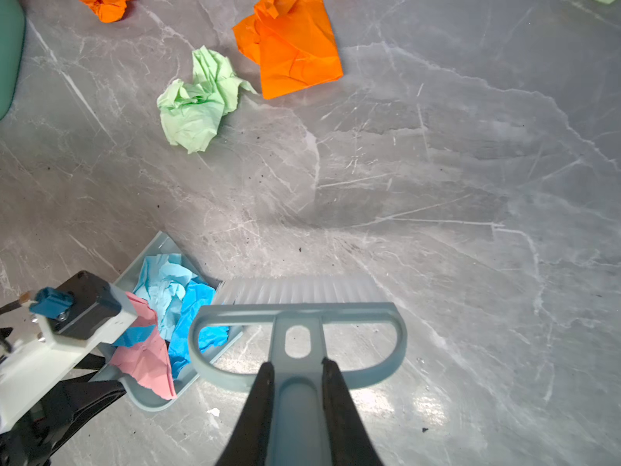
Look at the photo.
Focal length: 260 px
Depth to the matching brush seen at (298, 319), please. 11.8 cm
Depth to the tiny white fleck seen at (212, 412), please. 25.4 cm
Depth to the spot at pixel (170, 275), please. 24.8 cm
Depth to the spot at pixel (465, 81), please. 22.9 cm
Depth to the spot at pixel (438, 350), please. 22.2 cm
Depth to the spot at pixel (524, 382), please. 21.1 cm
